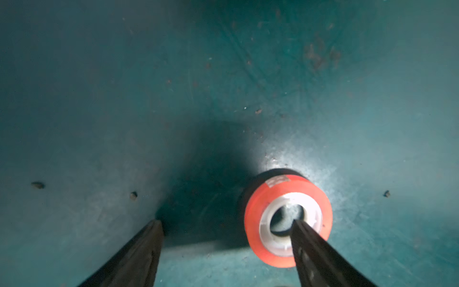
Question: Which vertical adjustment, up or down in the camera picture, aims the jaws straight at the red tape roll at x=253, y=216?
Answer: Up.

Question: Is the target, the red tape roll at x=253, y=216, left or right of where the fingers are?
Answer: Right.

